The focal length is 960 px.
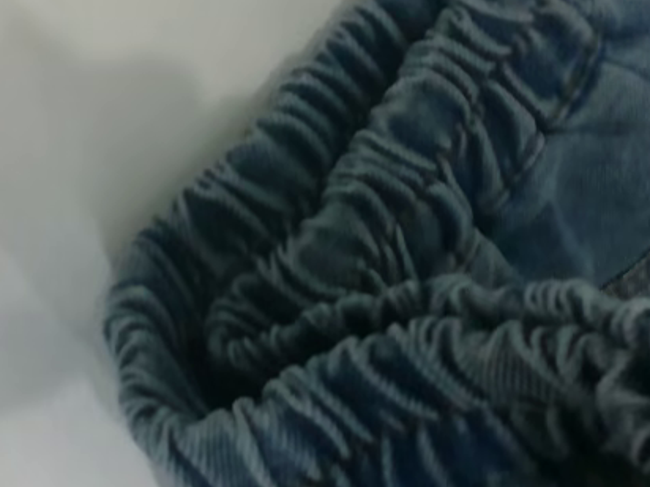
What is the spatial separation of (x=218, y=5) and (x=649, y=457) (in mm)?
121

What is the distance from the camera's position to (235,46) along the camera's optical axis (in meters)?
0.198

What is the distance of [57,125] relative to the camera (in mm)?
184

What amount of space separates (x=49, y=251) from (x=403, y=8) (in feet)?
0.283

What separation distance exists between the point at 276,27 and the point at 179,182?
3.7 cm

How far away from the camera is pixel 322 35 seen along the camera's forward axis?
0.206 meters

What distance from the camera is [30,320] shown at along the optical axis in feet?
0.629

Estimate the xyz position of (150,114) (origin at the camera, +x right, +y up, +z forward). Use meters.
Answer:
(-0.034, 0.026, 0.193)

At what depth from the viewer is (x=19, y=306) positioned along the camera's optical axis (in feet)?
0.623

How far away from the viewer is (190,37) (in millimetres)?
193

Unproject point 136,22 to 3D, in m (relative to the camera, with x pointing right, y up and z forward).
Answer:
(-0.036, 0.042, 0.186)

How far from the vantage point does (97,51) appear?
0.604ft

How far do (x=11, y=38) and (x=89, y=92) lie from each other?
0.055ft

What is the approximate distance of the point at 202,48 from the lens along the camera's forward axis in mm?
195

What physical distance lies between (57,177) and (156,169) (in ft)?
0.066

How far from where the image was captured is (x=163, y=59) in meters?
0.191

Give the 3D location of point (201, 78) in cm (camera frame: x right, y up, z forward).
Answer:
(-2.5, 3.3, 19.6)
